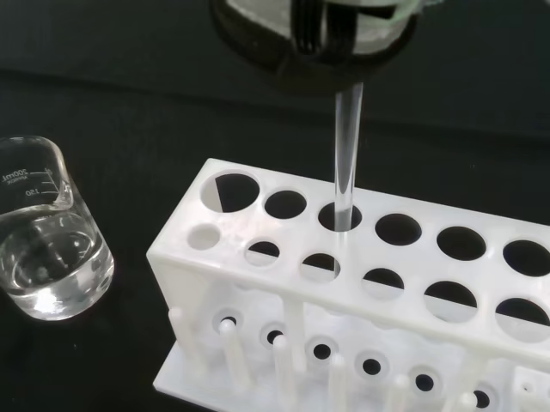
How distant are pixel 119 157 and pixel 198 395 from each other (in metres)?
0.223

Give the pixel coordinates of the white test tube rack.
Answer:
(369, 284)

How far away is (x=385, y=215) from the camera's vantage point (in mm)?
258

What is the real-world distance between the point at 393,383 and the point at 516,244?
8.6cm

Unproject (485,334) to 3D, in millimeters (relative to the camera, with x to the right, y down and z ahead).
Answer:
(83, 51, 210)

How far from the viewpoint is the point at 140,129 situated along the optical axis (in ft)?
1.505

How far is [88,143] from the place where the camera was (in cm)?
45.0

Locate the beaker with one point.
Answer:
(47,236)

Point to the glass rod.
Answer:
[345,154]

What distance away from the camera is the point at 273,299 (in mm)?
326

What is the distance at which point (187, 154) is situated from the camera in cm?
43.2

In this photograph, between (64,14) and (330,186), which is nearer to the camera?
(330,186)

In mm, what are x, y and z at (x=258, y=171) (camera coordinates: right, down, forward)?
(-11, -20, 286)

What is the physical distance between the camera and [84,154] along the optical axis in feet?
1.447

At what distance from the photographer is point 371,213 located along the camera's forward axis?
10.16 inches

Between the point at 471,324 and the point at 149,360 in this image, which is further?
the point at 149,360

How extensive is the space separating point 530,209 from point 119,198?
0.978 feet

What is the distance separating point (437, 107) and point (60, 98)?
1.129 ft

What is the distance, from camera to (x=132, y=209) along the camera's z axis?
15.54 inches

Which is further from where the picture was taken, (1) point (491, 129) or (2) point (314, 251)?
(1) point (491, 129)
